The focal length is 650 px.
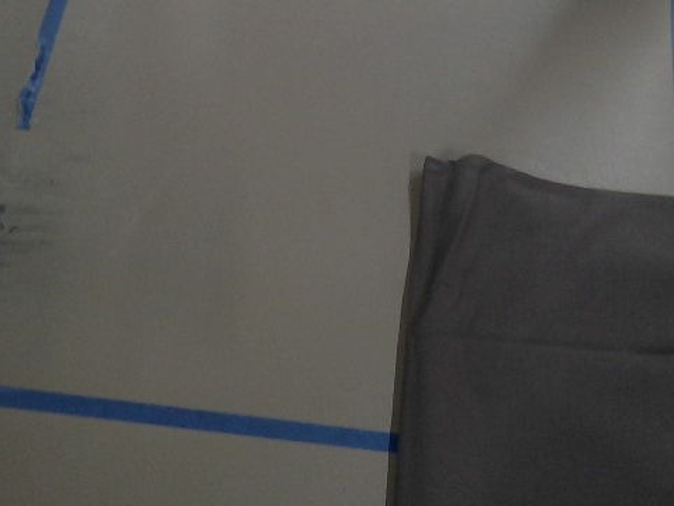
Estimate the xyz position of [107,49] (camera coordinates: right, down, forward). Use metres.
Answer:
(-0.134, -0.119, 0.389)

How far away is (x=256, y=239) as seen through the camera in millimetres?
364

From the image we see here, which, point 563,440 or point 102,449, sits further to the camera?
point 563,440

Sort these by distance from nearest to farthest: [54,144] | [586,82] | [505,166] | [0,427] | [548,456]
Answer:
[0,427] → [548,456] → [54,144] → [505,166] → [586,82]

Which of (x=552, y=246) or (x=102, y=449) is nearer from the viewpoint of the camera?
(x=102, y=449)

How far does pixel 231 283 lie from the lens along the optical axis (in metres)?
0.35

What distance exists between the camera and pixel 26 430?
1.044 ft

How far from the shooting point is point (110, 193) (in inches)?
14.25

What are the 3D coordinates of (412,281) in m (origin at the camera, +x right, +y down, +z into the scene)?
(0.043, 0.016, 0.366)

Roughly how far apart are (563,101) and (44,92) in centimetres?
31.3

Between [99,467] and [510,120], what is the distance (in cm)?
30.5

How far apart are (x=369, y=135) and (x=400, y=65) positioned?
0.180ft

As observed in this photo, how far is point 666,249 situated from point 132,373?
0.32 metres

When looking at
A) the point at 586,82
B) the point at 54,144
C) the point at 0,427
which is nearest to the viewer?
the point at 0,427

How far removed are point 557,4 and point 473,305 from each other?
225 millimetres

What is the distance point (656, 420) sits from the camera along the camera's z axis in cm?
35.6

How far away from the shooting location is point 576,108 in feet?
1.37

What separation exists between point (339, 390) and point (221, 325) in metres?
0.07

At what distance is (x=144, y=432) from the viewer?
32.4 centimetres

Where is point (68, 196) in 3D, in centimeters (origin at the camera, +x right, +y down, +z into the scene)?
(-14.5, -3.1, 35.9)

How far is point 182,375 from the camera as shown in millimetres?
335

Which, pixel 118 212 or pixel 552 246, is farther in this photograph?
pixel 552 246

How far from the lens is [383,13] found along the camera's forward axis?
42.2cm
